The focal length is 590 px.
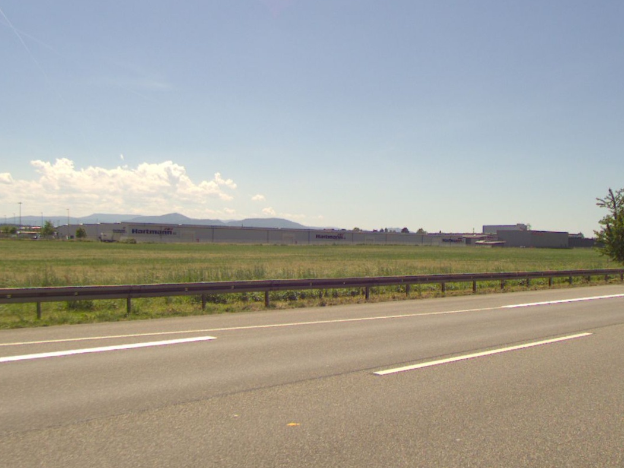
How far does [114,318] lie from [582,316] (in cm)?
1029

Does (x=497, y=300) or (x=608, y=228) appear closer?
(x=497, y=300)

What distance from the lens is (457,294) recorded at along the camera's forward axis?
19992 millimetres

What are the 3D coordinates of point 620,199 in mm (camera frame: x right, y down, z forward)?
(24361, -2605, 46694)

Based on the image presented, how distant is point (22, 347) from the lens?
888 cm

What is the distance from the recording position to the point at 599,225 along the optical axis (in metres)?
47.0

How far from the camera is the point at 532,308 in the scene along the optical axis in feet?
49.3

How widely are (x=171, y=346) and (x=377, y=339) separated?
3.29 meters

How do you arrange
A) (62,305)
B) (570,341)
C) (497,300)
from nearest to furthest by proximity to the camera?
(570,341) < (62,305) < (497,300)

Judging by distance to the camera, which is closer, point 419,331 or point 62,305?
point 419,331

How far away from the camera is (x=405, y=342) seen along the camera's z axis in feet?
30.6

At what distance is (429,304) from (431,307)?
2.85ft

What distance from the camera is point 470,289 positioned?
70.2 feet

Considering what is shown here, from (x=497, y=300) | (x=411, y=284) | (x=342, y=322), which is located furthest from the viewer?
(x=411, y=284)

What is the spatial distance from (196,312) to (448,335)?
637cm

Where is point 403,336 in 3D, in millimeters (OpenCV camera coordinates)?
(1566, 1685, 10038)

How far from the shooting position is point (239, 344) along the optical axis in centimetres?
912

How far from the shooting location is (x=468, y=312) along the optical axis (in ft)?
46.2

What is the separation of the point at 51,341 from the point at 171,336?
74.4 inches

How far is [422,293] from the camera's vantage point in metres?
19.7

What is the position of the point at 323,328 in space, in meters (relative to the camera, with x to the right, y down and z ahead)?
(0.21, 1.72, 11.07)

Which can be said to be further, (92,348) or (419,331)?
(419,331)

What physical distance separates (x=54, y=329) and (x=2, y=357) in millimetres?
2451
